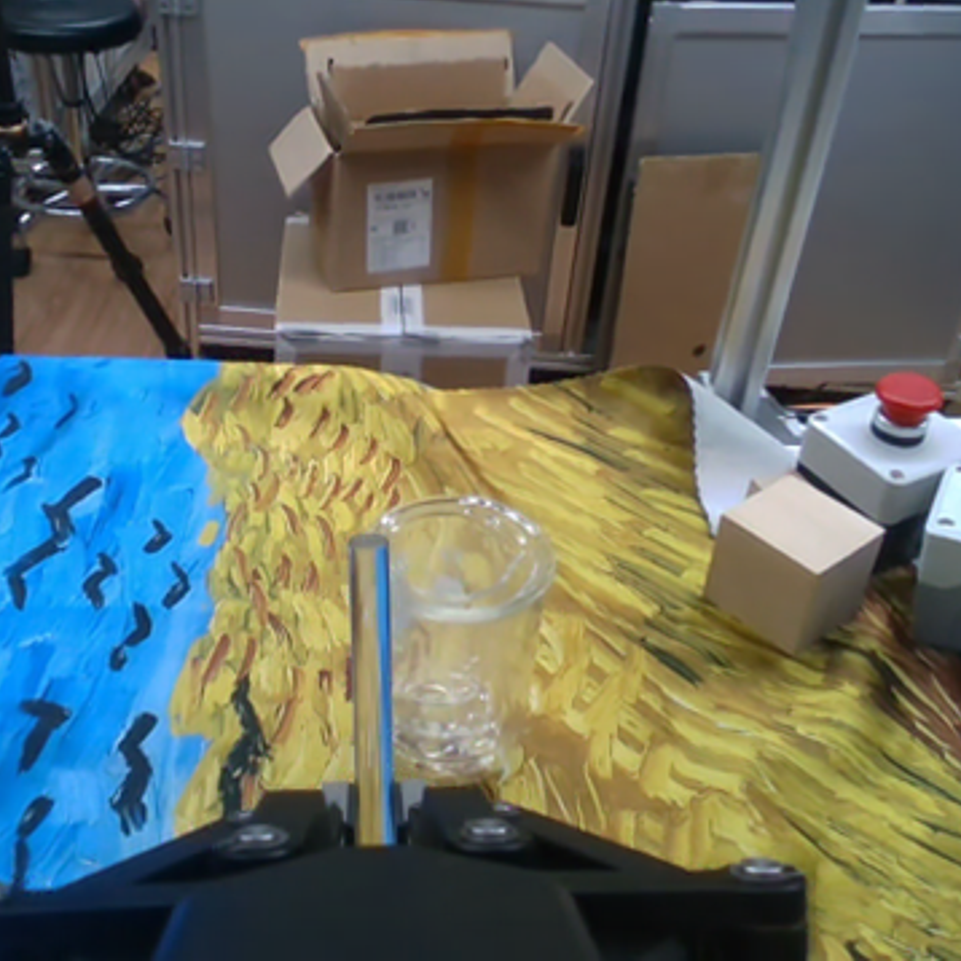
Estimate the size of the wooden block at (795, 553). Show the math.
Real size ≈ 7.9 cm
Endpoints: (751, 629), (829, 497)
Size in the image = √((829 - 751)² + (629 - 497)²) = 153 px
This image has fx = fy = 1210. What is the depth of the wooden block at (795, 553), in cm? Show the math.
Depth = focal length × real size / size in the image = 1210 × 7.9 / 153 = 62.5 cm
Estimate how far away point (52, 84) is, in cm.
260.0
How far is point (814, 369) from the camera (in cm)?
217.5
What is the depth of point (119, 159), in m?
2.87
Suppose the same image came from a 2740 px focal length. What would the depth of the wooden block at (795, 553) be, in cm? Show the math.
Depth = focal length × real size / size in the image = 2740 × 7.9 / 153 = 141.5 cm
